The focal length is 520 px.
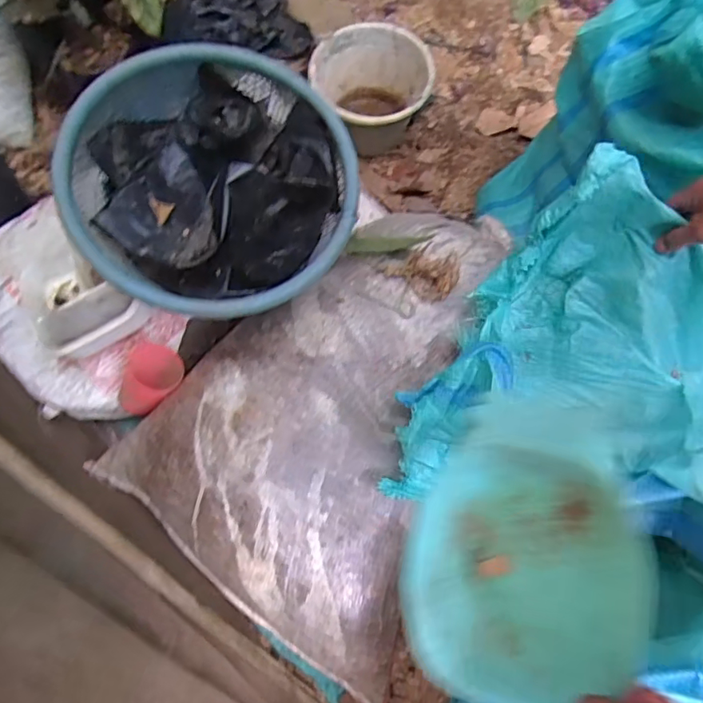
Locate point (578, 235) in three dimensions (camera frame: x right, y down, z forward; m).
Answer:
(0.276, -0.141, 0.633)

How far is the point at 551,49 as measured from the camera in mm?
1212

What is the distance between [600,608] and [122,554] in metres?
0.436

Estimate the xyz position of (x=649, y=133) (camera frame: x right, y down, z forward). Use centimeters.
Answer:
(37.5, -27.4, 65.6)

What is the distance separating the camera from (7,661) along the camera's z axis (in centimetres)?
29.9

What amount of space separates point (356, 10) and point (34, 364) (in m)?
1.159

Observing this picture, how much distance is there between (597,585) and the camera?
377mm

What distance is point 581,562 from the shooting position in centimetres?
38.7

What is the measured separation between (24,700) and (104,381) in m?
0.555

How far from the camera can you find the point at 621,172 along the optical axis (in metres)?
0.564

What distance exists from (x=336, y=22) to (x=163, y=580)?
1375 millimetres

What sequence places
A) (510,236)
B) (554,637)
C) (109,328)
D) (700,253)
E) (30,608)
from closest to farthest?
1. (30,608)
2. (554,637)
3. (700,253)
4. (109,328)
5. (510,236)

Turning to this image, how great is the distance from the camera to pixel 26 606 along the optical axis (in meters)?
0.344

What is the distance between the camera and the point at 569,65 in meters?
0.751

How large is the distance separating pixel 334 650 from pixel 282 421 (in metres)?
0.295

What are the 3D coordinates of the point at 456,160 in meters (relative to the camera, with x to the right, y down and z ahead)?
(0.233, -0.425, 1.156)

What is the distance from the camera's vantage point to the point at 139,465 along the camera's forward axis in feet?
2.415

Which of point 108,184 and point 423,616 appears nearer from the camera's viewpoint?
point 423,616

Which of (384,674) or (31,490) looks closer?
(31,490)

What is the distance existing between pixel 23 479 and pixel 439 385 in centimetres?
44.6

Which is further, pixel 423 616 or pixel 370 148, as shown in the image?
pixel 370 148

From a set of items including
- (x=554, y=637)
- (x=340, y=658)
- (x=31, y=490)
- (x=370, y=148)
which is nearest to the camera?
(x=554, y=637)

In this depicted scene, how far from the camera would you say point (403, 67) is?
1101mm
